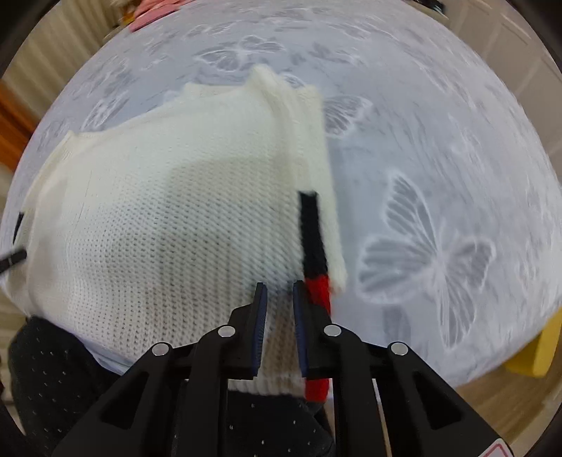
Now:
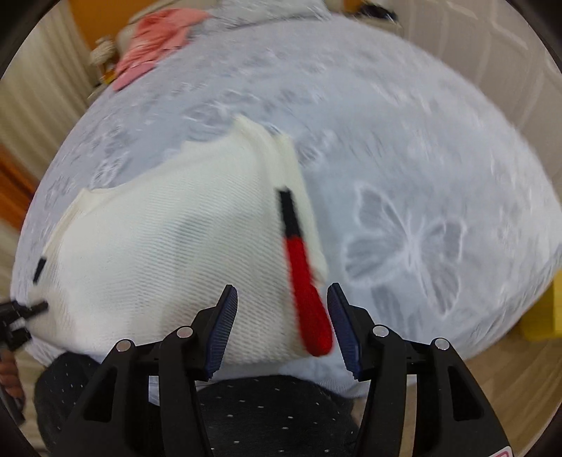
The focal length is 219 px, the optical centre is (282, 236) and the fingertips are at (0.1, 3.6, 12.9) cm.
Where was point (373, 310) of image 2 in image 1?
[380, 332]
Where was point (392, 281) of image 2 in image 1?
[410, 302]
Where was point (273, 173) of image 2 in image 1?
[293, 146]
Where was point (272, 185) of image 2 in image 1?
[291, 163]
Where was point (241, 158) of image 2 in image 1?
[254, 114]
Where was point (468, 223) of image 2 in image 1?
[497, 249]
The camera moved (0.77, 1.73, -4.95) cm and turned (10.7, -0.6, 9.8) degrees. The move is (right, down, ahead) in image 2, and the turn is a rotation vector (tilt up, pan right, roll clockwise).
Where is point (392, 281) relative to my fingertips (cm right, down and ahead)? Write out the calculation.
Match in image 1: (410, 302)
Lens distortion: too large to triangulate
Estimated depth ≈ 17.9 cm
Right of the camera ≈ 10.1 cm
Down from the camera ≈ 4.1 cm
Offset = (right, down, depth) − fingertips = (10.1, 4.1, 17.9) − (0.1, 3.6, 12.9) = (10.0, 0.5, 5.0) cm
Between the fingers? no
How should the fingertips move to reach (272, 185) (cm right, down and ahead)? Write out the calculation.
Match in image 1: (291, 163)
Lens distortion: too large to triangulate
Estimated depth ≈ 19.4 cm
Right of the camera = (x − centre x) × depth / focal length = (272 − 282) × 19.4 / 219 = -0.9 cm
Down from the camera = (y − centre y) × depth / focal length = (185 − 236) × 19.4 / 219 = -4.5 cm
Offset = (right, down, depth) − fingertips = (-0.9, -4.5, 19.4) − (0.1, 3.6, 12.9) = (-1.0, -8.1, 6.5) cm
Between the fingers? no
